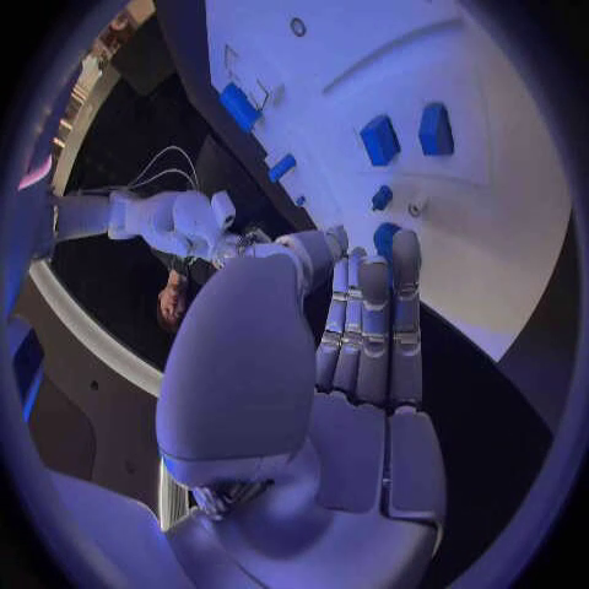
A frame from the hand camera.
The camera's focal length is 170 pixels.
Between point column 304, row 184 and point column 401, row 182, the one more in the foreground is point column 401, row 182.
The depth of point column 371, row 151 is 8.8 cm.
The camera sees point column 414, row 190 at a depth of 10.6 cm.
The range from the camera to point column 319, row 117 is 11.9 cm.
The distance from the camera to point column 422, row 201 comes out to 10.5 cm.
Seen from the camera, point column 441, row 231 lies at a depth of 10.8 cm.
